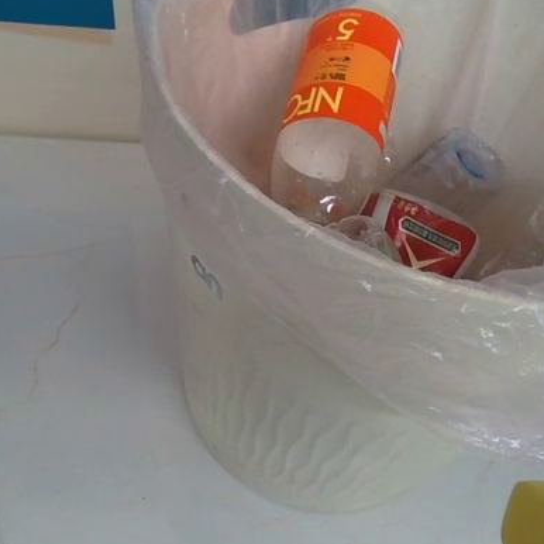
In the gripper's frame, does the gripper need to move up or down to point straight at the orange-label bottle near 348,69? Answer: up
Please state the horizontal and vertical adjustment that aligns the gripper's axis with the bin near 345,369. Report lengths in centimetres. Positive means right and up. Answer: 3.9, -2.6
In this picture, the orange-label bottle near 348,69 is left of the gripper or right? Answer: right
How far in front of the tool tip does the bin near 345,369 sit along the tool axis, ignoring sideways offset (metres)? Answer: 0.085
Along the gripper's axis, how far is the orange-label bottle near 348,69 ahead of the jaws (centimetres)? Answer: 24.4
